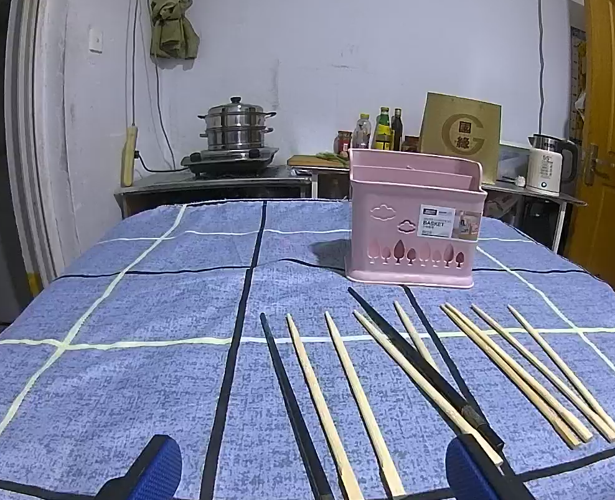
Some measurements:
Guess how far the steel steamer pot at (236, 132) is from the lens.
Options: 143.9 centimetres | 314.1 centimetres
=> 143.9 centimetres
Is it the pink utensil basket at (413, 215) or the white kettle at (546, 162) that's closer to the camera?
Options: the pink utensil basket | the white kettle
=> the pink utensil basket
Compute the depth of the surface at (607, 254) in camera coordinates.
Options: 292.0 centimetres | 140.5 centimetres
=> 140.5 centimetres
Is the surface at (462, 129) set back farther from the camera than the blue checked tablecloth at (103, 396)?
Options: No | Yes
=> Yes
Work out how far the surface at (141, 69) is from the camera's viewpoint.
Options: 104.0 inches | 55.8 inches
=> 55.8 inches
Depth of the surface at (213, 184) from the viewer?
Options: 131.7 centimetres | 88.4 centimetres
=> 131.7 centimetres
